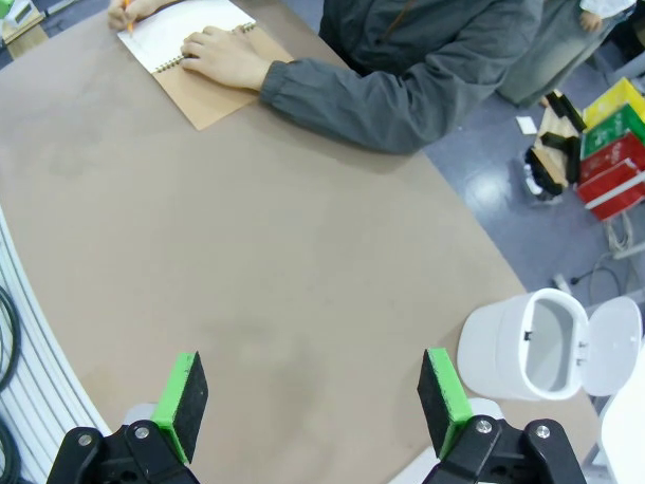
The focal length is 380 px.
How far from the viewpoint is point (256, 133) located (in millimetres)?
537

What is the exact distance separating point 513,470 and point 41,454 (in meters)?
0.694

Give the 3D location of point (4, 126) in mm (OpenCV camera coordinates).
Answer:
(-517, -193, 451)

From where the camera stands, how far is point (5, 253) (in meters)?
0.521

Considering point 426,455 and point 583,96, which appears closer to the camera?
point 426,455

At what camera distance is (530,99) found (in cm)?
191.5

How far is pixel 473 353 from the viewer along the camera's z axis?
45.8 centimetres

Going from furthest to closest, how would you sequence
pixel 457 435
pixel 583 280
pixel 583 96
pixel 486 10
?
pixel 583 96
pixel 583 280
pixel 486 10
pixel 457 435

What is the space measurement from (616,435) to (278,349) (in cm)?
70.4

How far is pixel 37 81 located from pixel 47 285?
0.364 m

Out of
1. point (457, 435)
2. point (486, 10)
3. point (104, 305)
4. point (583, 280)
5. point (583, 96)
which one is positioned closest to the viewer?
point (457, 435)

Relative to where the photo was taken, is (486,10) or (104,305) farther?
(486,10)

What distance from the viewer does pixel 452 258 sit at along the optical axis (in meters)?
0.544

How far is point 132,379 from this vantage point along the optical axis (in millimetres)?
403

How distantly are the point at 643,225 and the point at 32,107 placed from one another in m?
3.249

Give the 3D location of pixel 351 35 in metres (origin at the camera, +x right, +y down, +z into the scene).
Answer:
(0.055, -0.389, 0.651)

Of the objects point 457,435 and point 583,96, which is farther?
point 583,96

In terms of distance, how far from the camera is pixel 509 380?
39.4 centimetres

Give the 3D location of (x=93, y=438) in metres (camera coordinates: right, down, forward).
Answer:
(-0.059, 0.050, 0.077)

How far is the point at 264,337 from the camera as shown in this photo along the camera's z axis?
0.455m

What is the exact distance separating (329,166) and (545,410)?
0.515 m

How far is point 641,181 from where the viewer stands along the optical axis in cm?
149.3

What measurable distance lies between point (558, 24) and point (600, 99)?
3.591 ft
